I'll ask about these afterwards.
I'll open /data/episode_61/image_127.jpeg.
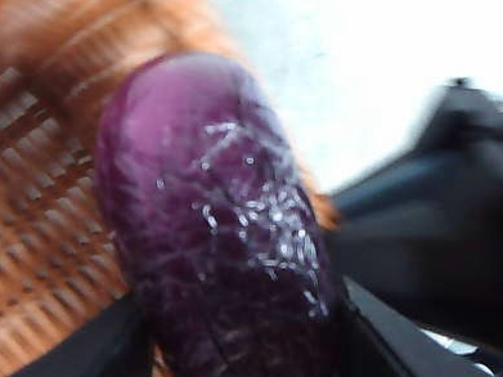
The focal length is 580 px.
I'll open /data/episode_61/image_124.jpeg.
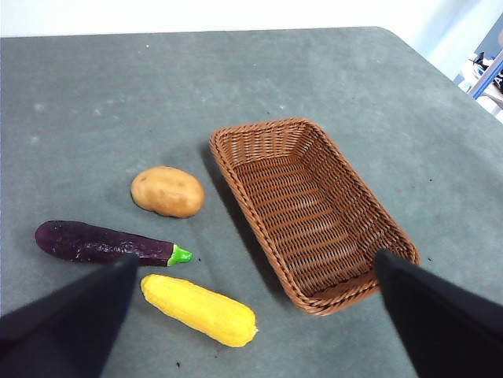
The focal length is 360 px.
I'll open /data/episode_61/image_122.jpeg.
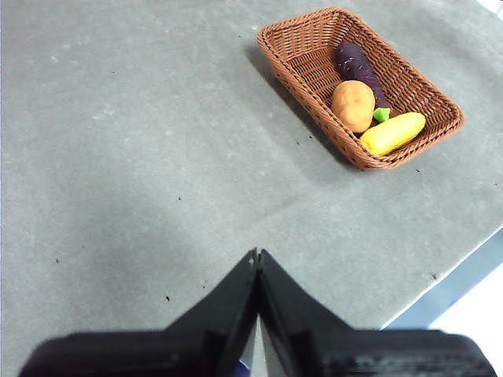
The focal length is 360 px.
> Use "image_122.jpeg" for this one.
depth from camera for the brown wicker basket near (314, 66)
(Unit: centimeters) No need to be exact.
~59 cm
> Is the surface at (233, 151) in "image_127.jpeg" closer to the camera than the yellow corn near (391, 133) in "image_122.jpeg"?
yes
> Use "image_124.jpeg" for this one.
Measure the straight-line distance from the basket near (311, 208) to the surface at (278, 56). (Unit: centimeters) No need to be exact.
~44 cm
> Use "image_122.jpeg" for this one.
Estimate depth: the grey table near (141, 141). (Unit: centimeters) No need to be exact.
~48 cm
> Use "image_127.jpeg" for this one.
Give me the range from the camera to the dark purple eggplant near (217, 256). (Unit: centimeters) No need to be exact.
~10 cm
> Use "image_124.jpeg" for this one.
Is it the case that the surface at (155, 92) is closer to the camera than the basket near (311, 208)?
no
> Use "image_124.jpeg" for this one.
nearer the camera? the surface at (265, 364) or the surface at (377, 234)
the surface at (265, 364)
